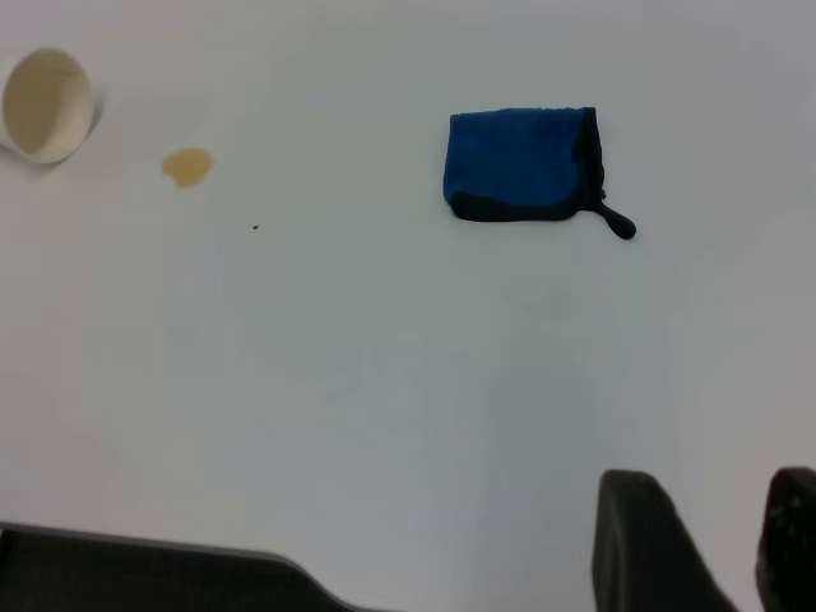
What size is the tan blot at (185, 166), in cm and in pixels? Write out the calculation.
Physical size: about 3.4 cm
Endpoints: (173, 179), (201, 151)
Size in the image = sqrt((201 - 173)^2 + (179 - 151)^2) = 40 px
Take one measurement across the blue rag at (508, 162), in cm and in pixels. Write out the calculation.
Physical size: about 12.5 cm
Endpoints: (447, 155), (603, 173)
Size in the image = sqrt((603 - 447)^2 + (173 - 155)^2) = 157 px
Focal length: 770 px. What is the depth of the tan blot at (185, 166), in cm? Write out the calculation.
Depth = focal length * physical size / size in the image = 770 * 3.4 / 40 = 65.5 cm
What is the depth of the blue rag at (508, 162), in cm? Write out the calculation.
Depth = focal length * physical size / size in the image = 770 * 12.5 / 157 = 61.3 cm
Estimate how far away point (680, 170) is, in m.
0.627
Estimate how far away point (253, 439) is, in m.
0.507
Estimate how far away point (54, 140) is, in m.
0.638
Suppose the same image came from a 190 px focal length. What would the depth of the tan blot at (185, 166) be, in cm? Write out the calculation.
Depth = focal length * physical size / size in the image = 190 * 3.4 / 40 = 16.1 cm
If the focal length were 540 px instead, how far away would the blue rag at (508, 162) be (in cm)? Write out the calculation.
Depth = focal length * physical size / size in the image = 540 * 12.5 / 157 = 43.0 cm
